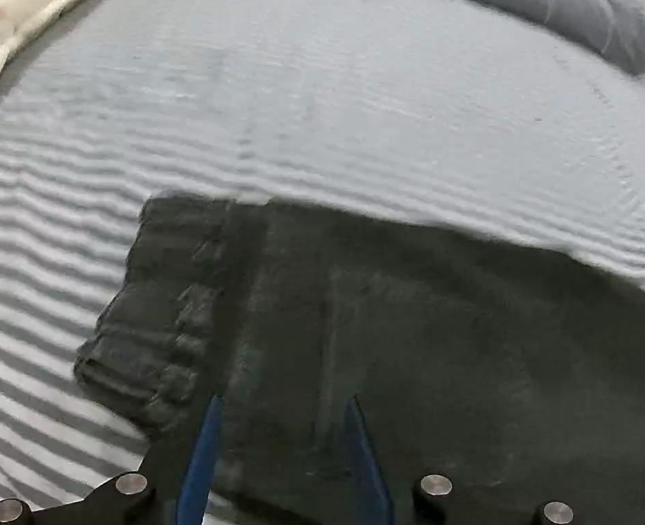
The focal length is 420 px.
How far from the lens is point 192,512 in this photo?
0.239ft

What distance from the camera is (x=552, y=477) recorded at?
0.675 feet

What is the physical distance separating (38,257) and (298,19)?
0.456 metres

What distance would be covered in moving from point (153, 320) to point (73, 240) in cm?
9.3

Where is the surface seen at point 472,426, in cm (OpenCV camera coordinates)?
(8.8, 9.2, 21.8)

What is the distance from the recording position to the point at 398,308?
253 millimetres

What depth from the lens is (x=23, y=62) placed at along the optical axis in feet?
1.231

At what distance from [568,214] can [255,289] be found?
0.307 meters

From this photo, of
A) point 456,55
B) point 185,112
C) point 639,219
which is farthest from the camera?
point 456,55

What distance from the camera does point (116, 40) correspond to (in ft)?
1.365

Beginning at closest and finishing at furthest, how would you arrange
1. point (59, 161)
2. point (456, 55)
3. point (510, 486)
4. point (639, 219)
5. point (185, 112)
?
point (510, 486) → point (59, 161) → point (185, 112) → point (639, 219) → point (456, 55)

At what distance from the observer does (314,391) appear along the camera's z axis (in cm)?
21.2

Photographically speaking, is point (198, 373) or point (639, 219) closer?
point (198, 373)

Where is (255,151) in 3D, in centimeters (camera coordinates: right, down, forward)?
(-5.1, -8.7, 32.0)

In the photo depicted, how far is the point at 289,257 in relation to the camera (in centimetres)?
25.6

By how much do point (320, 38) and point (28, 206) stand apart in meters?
0.386

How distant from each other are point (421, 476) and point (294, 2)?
0.651 metres

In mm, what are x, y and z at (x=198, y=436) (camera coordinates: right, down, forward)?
(-28, 40, 89)

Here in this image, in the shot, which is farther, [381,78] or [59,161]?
[381,78]

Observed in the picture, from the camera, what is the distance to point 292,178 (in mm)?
307

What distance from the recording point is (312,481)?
0.607 ft

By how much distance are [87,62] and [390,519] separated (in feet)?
1.626

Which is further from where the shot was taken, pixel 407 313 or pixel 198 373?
pixel 407 313
